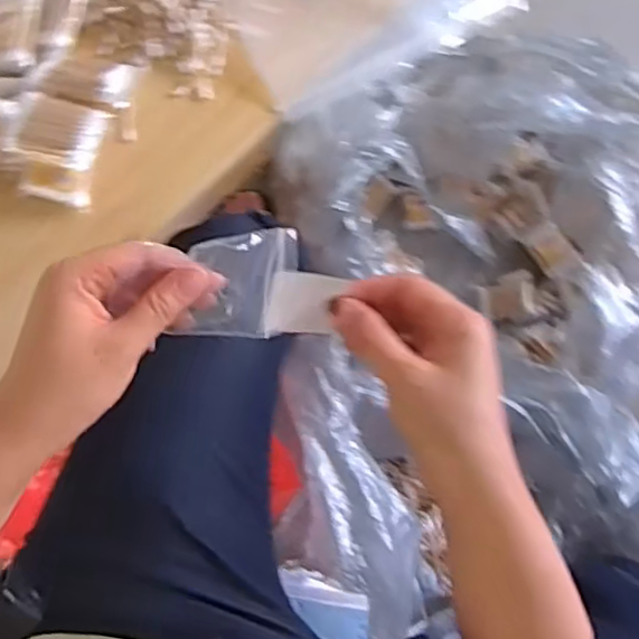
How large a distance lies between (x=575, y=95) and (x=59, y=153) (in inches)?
35.72

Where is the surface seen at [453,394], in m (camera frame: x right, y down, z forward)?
(0.064, 0.037, 0.361)

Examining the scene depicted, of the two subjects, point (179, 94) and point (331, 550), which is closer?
point (179, 94)

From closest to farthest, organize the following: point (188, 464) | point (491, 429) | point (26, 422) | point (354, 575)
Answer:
point (26, 422), point (491, 429), point (188, 464), point (354, 575)

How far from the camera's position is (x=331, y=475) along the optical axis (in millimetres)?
807

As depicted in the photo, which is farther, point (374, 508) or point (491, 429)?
point (374, 508)

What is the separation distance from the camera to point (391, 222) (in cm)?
116.8

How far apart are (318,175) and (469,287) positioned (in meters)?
0.308

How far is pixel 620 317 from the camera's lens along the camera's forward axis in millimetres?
1049

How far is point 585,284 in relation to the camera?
1.077m

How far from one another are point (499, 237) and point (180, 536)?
0.842m

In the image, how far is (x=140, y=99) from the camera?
602 mm

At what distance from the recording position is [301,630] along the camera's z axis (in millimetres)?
520

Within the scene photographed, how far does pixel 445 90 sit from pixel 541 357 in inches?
17.68

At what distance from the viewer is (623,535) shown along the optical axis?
1019 millimetres

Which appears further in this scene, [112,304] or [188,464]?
[188,464]

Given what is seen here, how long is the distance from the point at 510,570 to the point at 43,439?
231mm

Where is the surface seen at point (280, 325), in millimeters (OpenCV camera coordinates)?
(-24, 3, 395)

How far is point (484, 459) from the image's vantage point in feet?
1.161

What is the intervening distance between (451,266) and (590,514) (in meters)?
0.398

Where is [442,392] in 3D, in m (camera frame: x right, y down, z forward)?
(0.059, 0.036, 0.361)

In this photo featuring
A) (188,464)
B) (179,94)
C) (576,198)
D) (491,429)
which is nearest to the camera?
(491,429)

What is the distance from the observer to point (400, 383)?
0.369 m
